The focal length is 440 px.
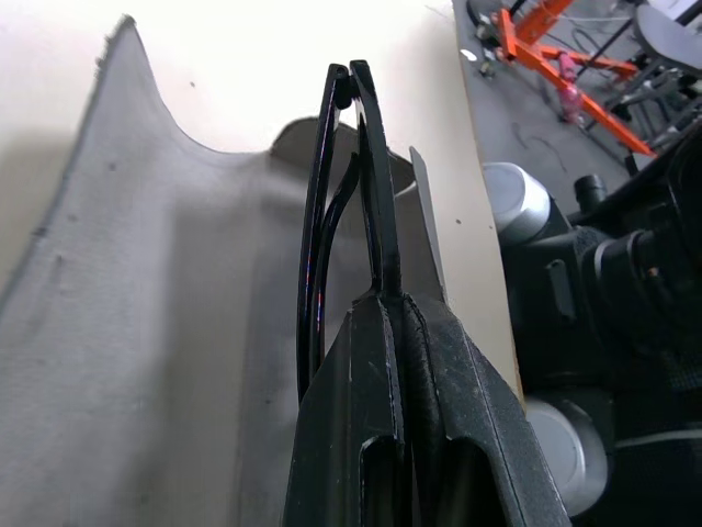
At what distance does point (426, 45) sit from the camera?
0.269 metres

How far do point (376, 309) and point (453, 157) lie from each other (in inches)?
6.66

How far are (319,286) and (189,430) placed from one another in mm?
55

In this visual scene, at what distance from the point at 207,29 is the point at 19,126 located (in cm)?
9.2

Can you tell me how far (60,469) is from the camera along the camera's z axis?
0.101 m

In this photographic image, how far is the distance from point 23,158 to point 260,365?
0.309 ft

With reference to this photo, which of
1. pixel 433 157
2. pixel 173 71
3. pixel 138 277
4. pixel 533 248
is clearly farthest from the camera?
pixel 533 248

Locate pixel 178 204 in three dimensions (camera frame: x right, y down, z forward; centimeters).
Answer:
(-6.0, -2.0, 14.5)

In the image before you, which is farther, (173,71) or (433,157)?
(433,157)

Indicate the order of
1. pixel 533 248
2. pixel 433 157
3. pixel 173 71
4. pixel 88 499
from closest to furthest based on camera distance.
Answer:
pixel 88 499, pixel 173 71, pixel 433 157, pixel 533 248

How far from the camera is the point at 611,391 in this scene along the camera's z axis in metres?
0.317

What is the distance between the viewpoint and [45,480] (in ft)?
0.326

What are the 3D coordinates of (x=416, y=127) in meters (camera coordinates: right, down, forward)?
(0.032, -0.072, 0.227)

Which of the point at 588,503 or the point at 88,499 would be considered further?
the point at 588,503

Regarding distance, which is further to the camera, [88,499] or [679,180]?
[679,180]

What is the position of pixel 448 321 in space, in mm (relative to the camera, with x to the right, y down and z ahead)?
(17, 10, 78)

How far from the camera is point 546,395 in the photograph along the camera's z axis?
1.145 ft

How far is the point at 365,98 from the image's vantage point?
4.43 inches

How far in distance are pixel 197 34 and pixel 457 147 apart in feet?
0.458

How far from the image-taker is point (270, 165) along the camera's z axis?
6.73 inches

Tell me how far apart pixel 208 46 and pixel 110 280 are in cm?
11.5

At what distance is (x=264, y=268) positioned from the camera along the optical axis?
0.149 metres

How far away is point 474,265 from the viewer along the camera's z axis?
0.669 ft
